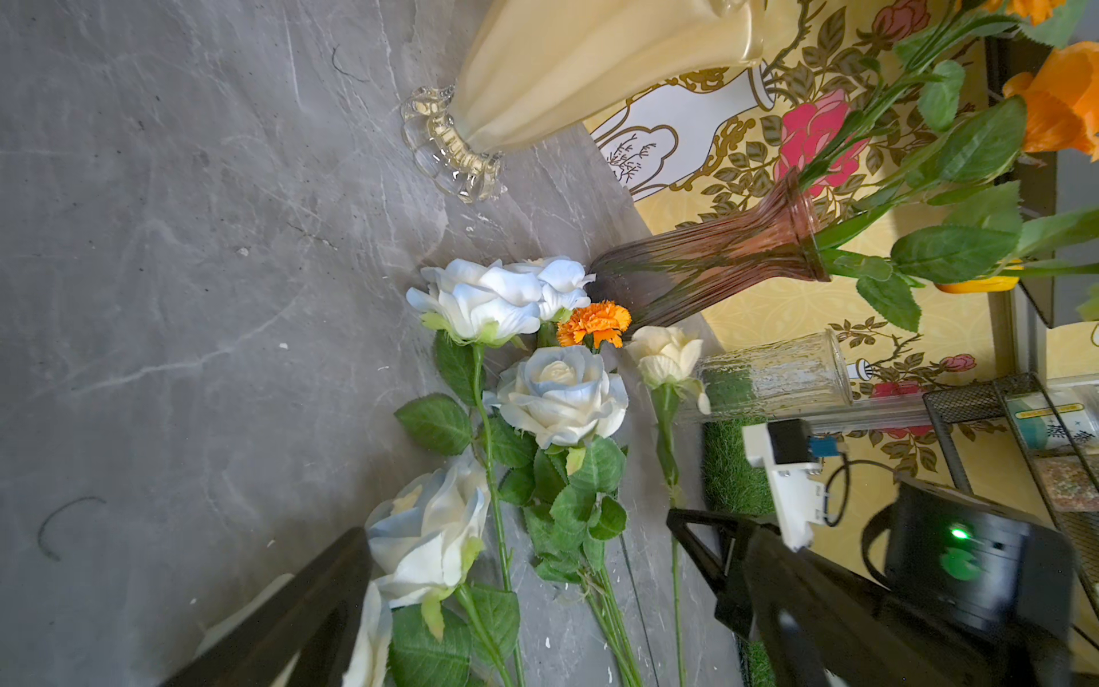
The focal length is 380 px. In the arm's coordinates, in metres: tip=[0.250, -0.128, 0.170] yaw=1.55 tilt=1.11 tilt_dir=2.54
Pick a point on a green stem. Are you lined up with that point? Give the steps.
Green stem: pixel (478, 347)
Going straight down, the gripper lands at: (318, 522)
Error right in the picture ≈ 0.074 m
Error up in the picture ≈ 0.104 m
Picture right, in the arm's axes = (cos(yaw), sin(yaw)) = (cos(1.55), sin(1.55)) = (0.021, 1.000)
Picture up, in the arm's axes = (-sin(yaw), cos(yaw)) = (-1.000, 0.021)
Move = error right · picture right + error up · picture up = 0.074 · (0.021, 1.000) + 0.104 · (-1.000, 0.021) = (-0.102, 0.076) m
Goal = tip + move = (0.250, -0.128) + (-0.102, 0.076) = (0.148, -0.052) m
Length of the move = √((-0.102)² + 0.076²) = 0.127 m
Lined up (within 0.02 m)? 0.127 ≥ 0.02, so no
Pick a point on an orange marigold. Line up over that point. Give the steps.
Orange marigold: pixel (601, 320)
Going straight down, the gripper lands at: (318, 522)
Error right in the picture ≈ 0.183 m
Error up in the picture ≈ 0.148 m
Picture right, in the arm's axes = (cos(yaw), sin(yaw)) = (cos(1.55), sin(1.55)) = (0.021, 1.000)
Picture up, in the arm's axes = (-sin(yaw), cos(yaw)) = (-1.000, 0.021)
Move = error right · picture right + error up · picture up = 0.183 · (0.021, 1.000) + 0.148 · (-1.000, 0.021) = (-0.144, 0.186) m
Goal = tip + move = (0.250, -0.128) + (-0.144, 0.186) = (0.106, 0.058) m
Length of the move = √((-0.144)² + 0.186²) = 0.235 m
Lined up already (within 0.02 m)? 0.235 ≥ 0.02, so no
